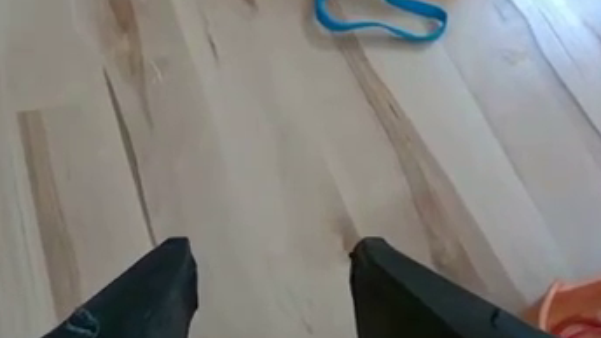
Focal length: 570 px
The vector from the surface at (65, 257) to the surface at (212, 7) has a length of 149 mm.
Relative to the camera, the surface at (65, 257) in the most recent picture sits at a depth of 223 mm.
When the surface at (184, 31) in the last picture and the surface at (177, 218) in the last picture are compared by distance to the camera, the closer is the surface at (177, 218) in the last picture.
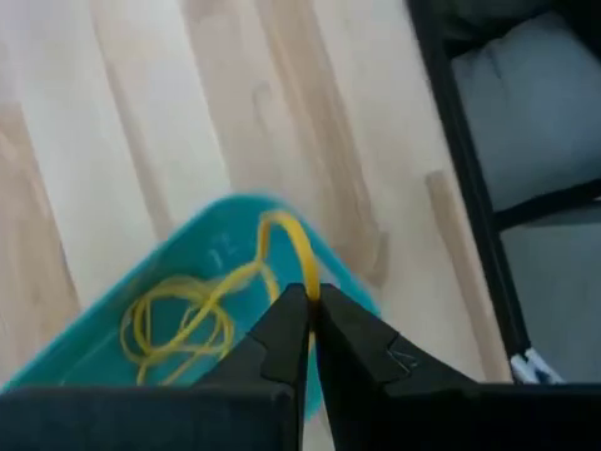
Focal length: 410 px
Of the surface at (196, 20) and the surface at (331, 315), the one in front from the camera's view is the surface at (331, 315).
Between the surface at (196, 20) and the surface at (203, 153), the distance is 74 mm.
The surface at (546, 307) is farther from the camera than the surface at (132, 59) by 74 mm.
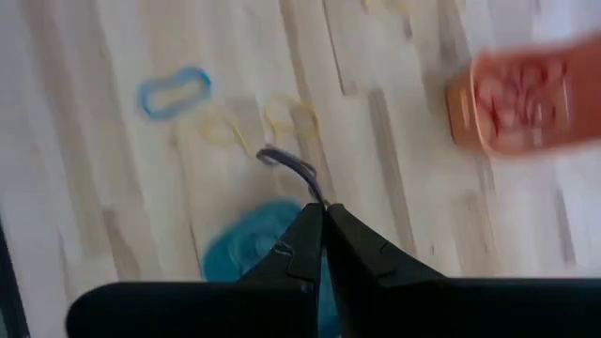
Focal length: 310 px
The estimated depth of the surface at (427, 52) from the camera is 322 mm.
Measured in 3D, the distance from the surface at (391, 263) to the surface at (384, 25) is 313 mm.
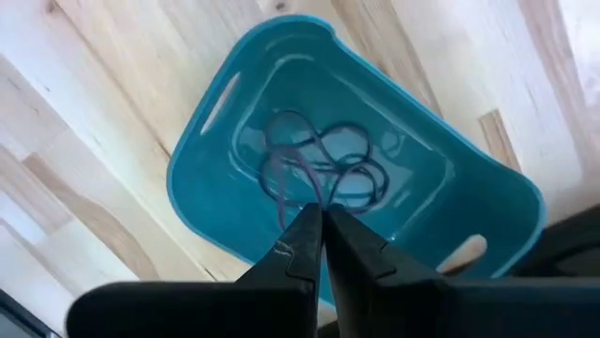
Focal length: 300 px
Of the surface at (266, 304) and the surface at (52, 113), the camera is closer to the surface at (266, 304).
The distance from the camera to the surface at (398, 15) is 158 mm.
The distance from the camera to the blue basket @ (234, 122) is 172 mm.
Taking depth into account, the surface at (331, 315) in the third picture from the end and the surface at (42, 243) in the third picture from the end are 167 mm apart.
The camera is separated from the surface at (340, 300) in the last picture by 83 mm.
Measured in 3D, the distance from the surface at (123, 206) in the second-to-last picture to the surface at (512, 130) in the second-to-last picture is 416 mm.
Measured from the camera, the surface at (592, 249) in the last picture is 179 mm away.
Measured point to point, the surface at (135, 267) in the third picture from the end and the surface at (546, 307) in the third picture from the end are 263 mm apart.
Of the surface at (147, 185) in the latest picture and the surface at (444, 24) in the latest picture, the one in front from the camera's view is the surface at (444, 24) in the latest picture.
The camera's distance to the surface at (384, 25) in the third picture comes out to 319 mm.
